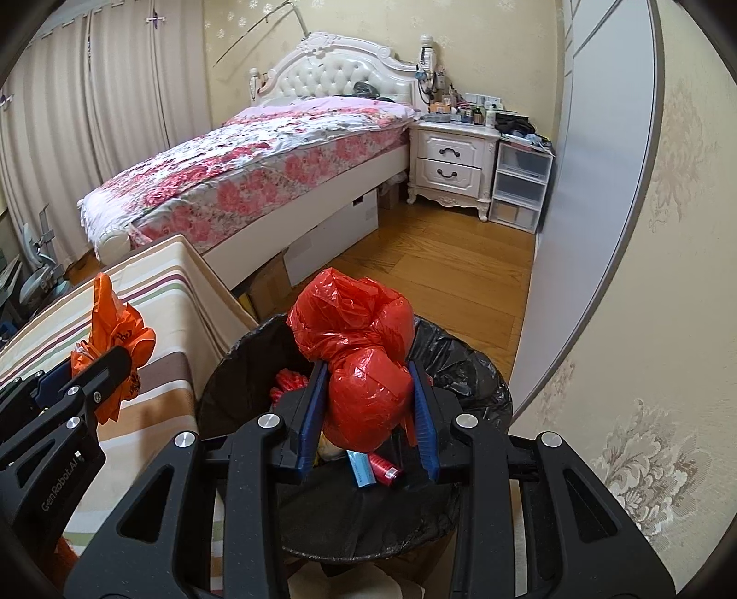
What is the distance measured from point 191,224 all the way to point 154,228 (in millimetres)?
118

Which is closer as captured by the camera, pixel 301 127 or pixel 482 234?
pixel 301 127

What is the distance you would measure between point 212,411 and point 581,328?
1.566ft

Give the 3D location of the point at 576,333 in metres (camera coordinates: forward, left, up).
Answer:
(0.342, -0.311, -0.055)

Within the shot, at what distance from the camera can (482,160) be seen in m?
1.403

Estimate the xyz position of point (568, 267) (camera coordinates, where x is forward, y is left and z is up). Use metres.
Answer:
(0.526, -0.448, 0.068)

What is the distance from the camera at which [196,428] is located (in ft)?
0.485

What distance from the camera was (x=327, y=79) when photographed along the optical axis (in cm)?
180.5

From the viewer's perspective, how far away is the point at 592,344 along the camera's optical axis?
267 millimetres

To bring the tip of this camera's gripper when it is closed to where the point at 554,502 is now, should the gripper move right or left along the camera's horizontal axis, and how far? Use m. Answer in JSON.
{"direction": "right", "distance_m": 0.041}

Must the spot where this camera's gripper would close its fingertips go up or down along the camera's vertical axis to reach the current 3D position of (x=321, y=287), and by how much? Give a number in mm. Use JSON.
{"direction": "up", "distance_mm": 40}

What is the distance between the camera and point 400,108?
1360 mm

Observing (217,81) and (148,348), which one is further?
(217,81)

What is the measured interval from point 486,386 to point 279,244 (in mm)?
947

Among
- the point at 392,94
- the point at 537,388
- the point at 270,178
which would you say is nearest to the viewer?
the point at 537,388

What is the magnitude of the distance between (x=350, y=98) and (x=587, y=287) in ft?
5.854

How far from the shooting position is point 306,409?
0.083 meters

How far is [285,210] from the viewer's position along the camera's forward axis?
973 millimetres

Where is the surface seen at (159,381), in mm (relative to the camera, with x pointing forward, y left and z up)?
(169, 163, -65)

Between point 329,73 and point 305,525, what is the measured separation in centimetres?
256.6

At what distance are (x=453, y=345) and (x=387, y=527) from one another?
0.601ft

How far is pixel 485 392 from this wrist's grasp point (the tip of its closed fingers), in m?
0.141

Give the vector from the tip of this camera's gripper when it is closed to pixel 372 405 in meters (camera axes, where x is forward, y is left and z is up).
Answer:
(-0.034, 0.000, -0.002)

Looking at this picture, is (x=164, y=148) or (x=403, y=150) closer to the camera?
(x=403, y=150)

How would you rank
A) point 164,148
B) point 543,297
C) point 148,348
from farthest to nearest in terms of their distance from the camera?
point 164,148 → point 543,297 → point 148,348

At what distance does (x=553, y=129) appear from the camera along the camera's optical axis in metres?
1.342

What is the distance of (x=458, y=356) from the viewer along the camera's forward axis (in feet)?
0.857
